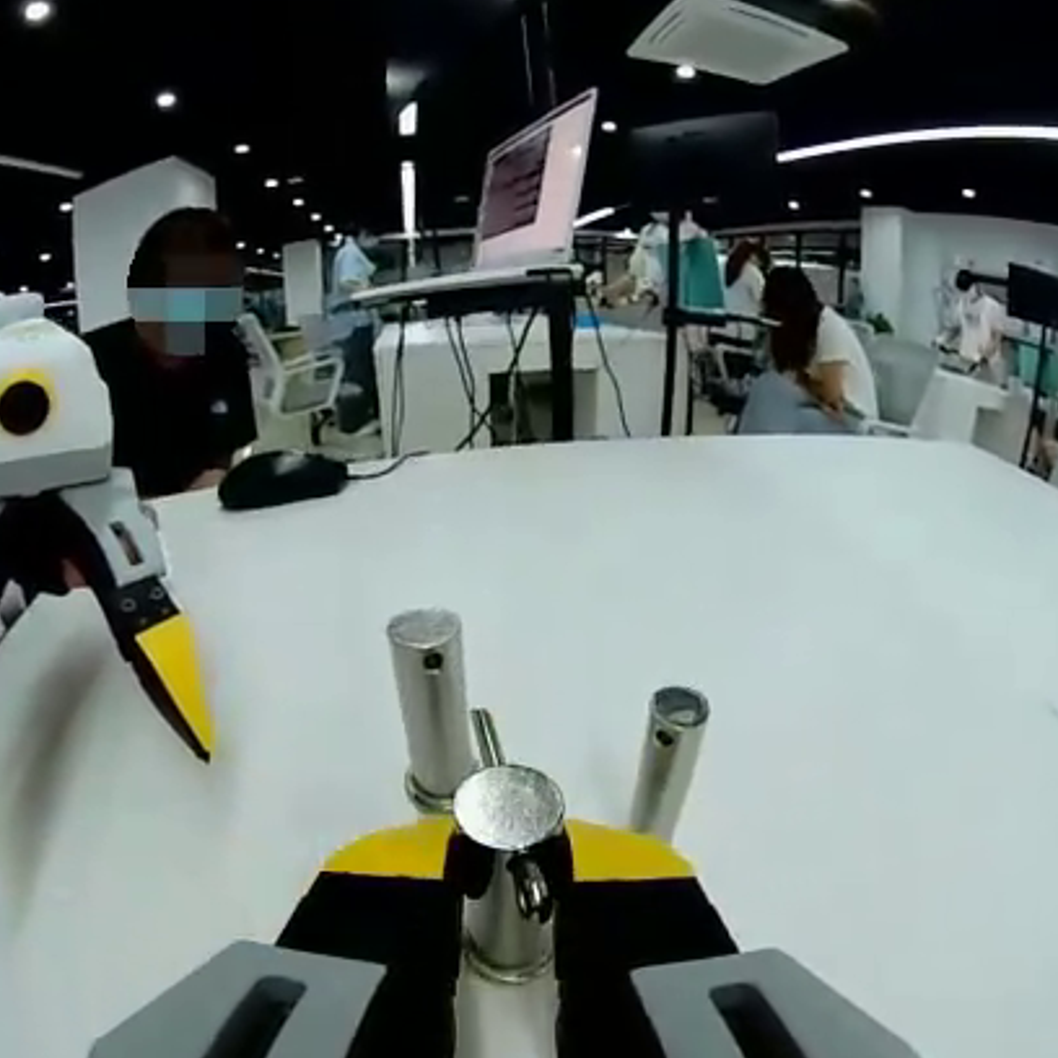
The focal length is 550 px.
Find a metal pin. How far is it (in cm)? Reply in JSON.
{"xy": [426, 652], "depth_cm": 13.7}
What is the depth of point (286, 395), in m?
2.509
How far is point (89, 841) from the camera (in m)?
0.141
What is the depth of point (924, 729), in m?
0.172
